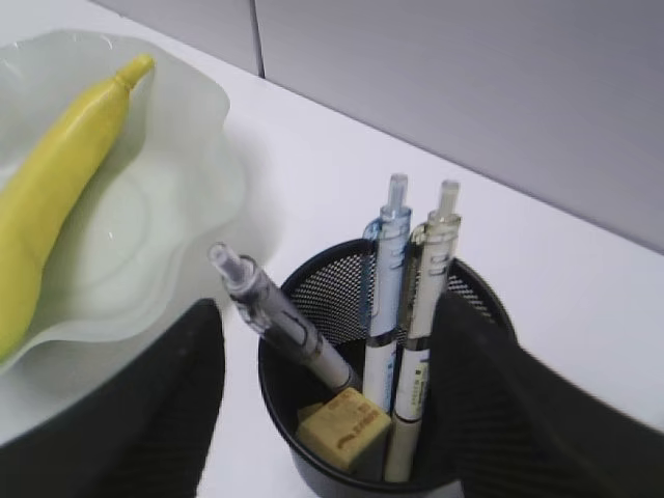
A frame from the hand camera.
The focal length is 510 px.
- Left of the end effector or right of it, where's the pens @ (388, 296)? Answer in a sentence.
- Relative to my fingers, the pens @ (388, 296) is on my right.
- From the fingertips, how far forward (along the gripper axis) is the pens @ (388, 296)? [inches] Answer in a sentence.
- For the fingertips to be even with the pens @ (388, 296), the arm must advance 1.3 in.
